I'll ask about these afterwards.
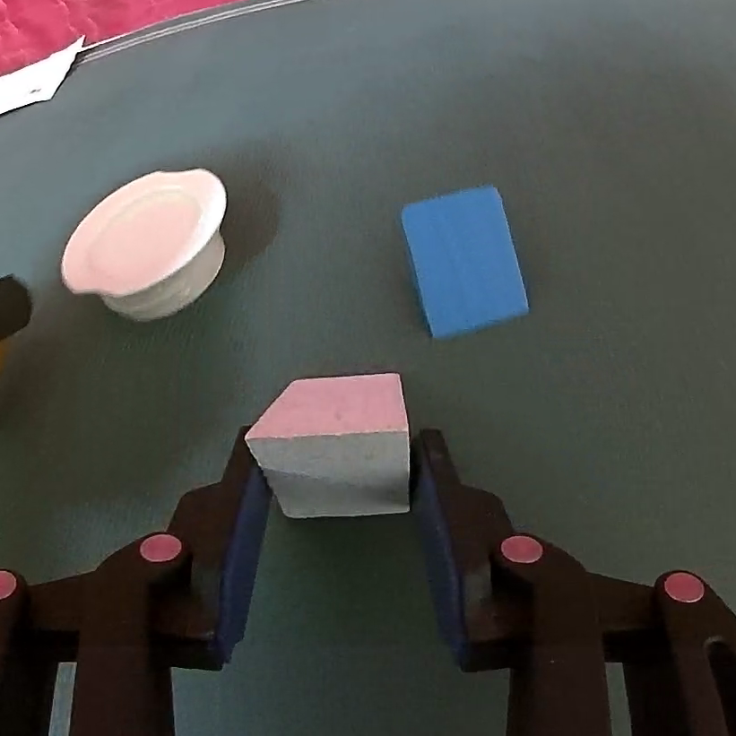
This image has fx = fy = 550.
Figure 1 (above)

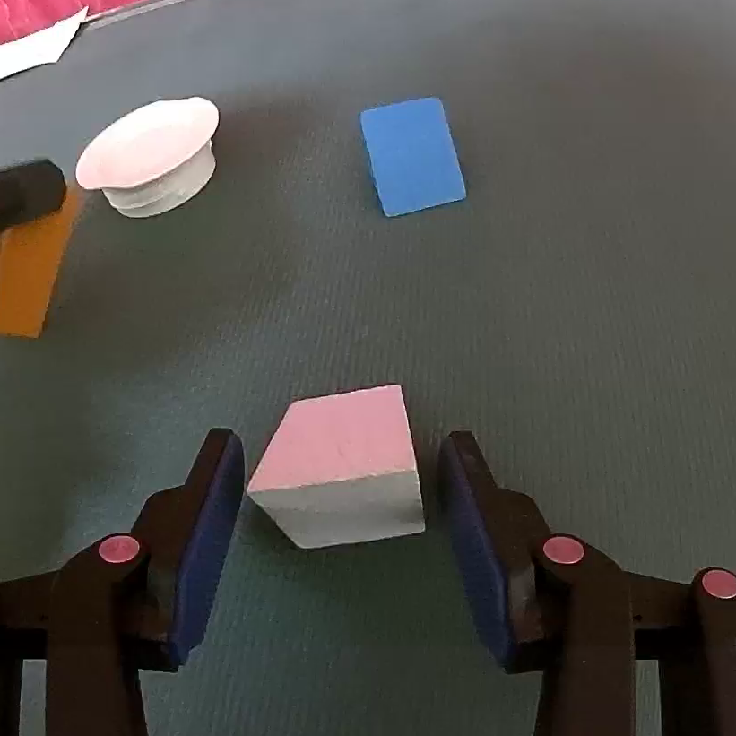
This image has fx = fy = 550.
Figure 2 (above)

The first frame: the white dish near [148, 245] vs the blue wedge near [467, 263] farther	the white dish
